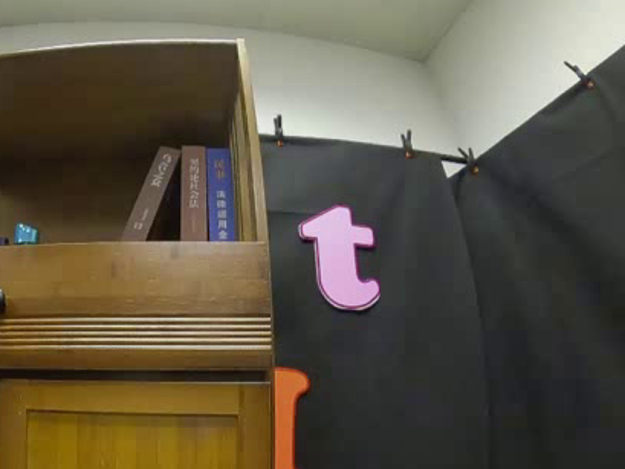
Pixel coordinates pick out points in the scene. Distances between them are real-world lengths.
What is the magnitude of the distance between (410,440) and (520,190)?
81.6cm

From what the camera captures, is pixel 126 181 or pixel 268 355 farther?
pixel 126 181

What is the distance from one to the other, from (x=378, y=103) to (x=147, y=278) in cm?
224.4

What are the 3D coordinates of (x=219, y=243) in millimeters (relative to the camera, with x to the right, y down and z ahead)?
(-105, 11, 549)

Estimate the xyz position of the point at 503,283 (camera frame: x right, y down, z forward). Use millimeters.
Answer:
(530, 118, 1283)

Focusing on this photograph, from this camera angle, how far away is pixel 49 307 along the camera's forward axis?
0.457 metres

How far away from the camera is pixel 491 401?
1164 mm

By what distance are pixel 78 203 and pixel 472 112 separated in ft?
6.741

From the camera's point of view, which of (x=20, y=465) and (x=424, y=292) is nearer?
(x=20, y=465)

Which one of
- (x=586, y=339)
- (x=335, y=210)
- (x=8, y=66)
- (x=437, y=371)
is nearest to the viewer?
(x=8, y=66)

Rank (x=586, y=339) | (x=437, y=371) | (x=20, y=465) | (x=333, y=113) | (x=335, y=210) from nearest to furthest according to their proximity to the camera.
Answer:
(x=20, y=465), (x=586, y=339), (x=437, y=371), (x=335, y=210), (x=333, y=113)

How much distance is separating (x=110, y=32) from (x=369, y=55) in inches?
56.01

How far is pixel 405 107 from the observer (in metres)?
2.557

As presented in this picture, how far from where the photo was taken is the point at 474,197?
1.486 metres

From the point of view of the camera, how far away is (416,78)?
9.049ft

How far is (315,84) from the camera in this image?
8.054ft

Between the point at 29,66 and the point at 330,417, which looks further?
the point at 330,417

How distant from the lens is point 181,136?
0.987m

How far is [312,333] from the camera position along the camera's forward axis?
3.608 ft

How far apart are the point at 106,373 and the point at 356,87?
2388mm

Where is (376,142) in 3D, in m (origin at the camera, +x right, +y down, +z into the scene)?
(0.217, -0.338, 1.566)

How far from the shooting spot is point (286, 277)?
115.9cm

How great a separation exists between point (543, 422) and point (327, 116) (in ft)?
5.842
